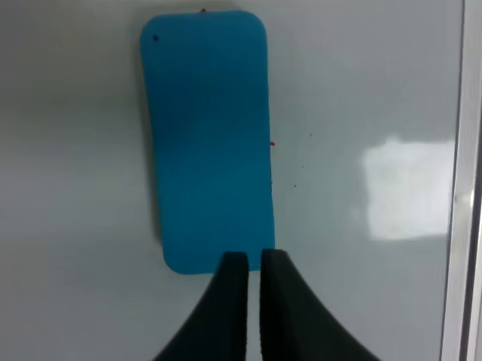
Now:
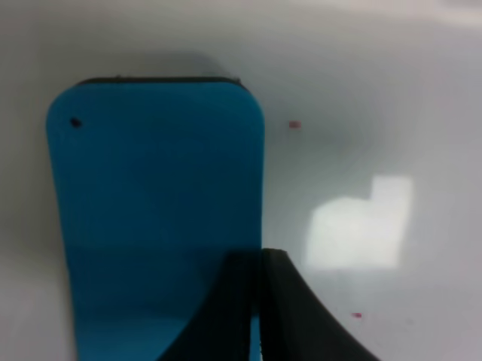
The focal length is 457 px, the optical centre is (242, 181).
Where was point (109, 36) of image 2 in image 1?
out of view
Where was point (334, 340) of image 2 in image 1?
on the gripper
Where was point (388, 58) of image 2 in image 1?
out of view
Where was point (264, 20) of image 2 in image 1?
out of view
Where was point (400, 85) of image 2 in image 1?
out of view
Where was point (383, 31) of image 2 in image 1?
out of view
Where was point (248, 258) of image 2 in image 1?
on the gripper
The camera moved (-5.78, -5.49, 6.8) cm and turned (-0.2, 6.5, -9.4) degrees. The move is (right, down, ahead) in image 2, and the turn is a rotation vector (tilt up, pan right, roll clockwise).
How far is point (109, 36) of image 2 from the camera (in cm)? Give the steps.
In image 1: out of view, so can't triangulate
Depth by eye ≈ 10.8 cm
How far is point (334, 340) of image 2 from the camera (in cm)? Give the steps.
In image 1: it moves with the camera, so can't triangulate
Depth by eye ≈ 8.0 cm
